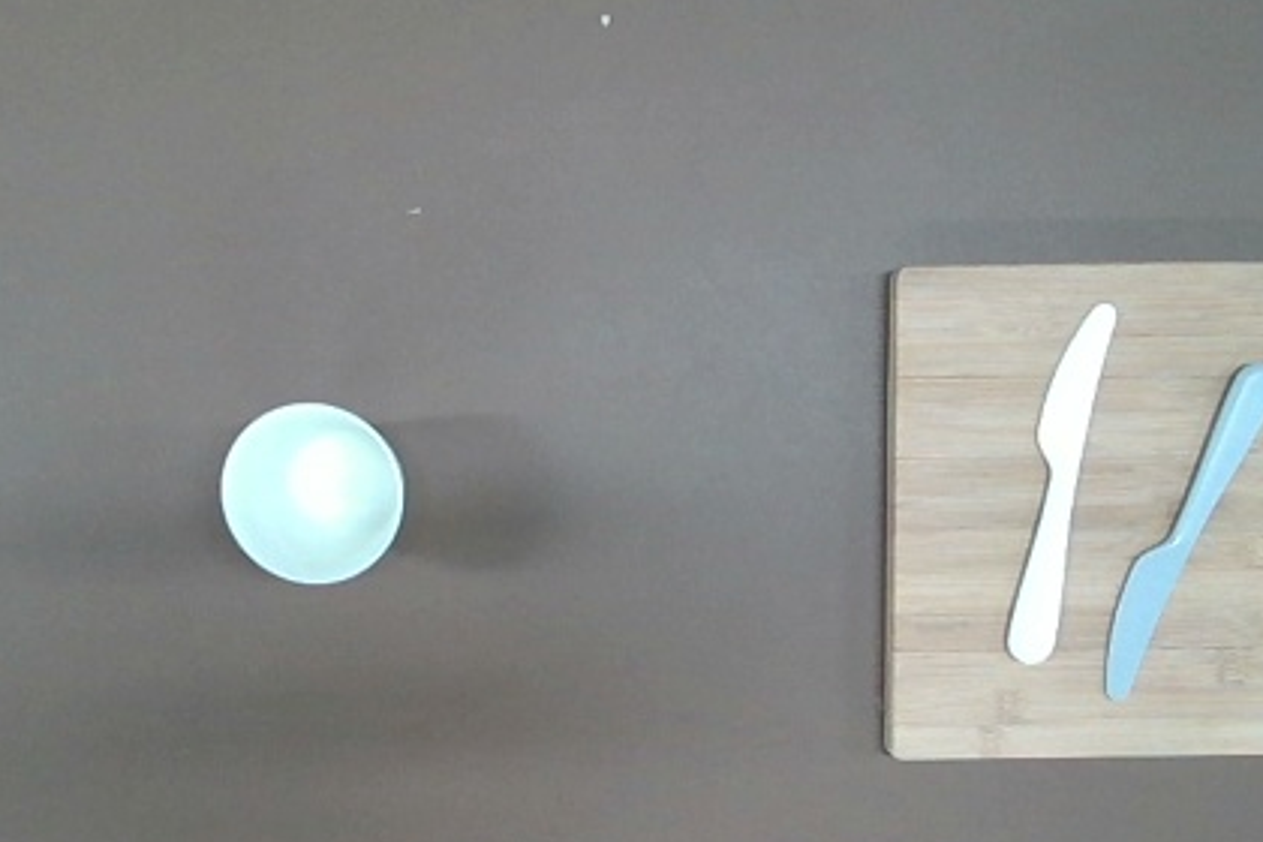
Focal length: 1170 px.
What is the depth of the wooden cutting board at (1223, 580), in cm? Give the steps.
Actual size ≈ 23.5 cm
Edge pixels: (1223, 266), (1223, 753)
Size in pixels = 753 - 266 = 487 px
Depth = focal length × actual size / size in pixels = 1170 × 23.5 / 487 = 56.5 cm
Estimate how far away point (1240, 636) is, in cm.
56.1
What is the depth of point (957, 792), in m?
0.58
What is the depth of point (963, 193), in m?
0.55
